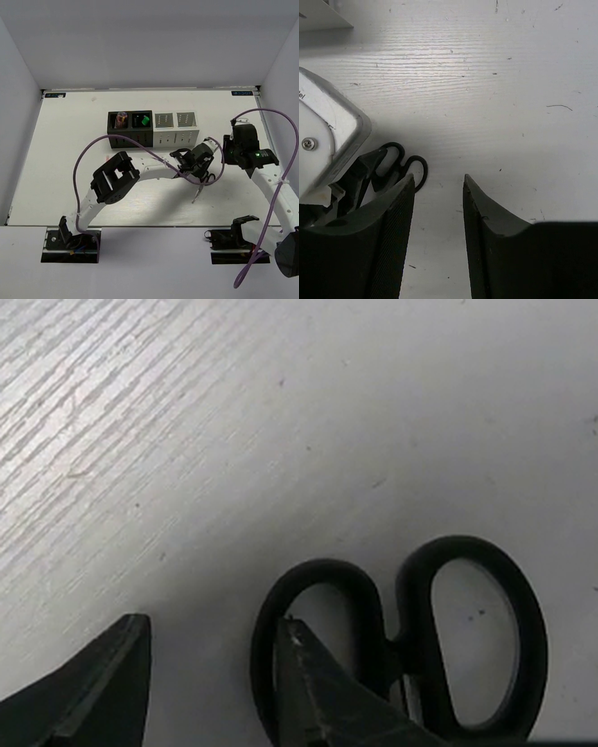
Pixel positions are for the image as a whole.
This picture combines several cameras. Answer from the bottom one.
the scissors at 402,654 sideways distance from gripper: right 4.2cm
